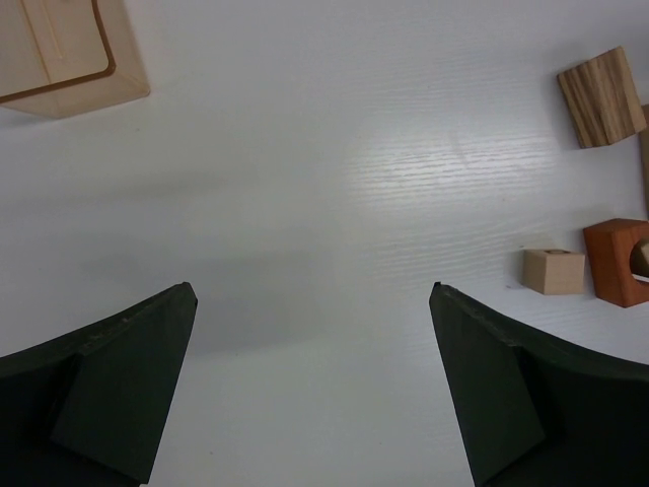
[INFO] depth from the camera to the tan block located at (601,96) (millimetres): 268
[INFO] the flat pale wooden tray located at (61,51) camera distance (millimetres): 270
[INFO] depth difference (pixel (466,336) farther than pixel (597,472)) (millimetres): 50
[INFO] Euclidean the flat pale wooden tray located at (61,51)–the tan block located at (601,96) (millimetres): 371
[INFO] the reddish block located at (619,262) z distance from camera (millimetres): 286
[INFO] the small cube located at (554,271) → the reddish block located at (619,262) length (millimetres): 50
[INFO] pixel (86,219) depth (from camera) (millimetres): 288
